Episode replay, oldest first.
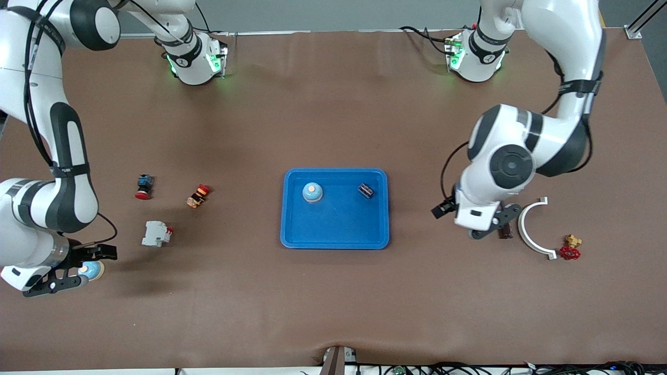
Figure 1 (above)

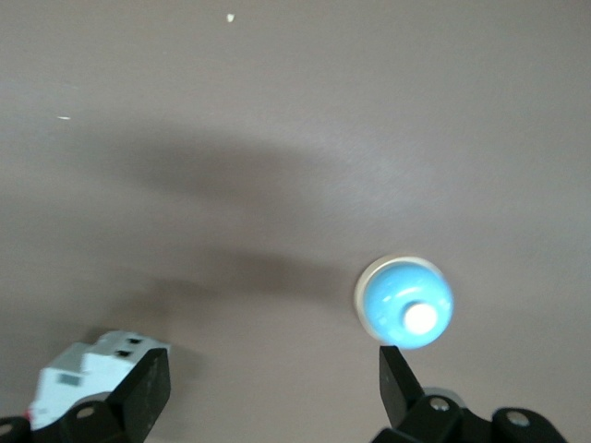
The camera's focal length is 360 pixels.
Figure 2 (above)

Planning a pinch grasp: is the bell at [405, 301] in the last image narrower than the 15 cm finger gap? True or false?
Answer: true
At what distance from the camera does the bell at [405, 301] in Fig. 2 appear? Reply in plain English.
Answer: Roughly 22.5 cm from the viewpoint.
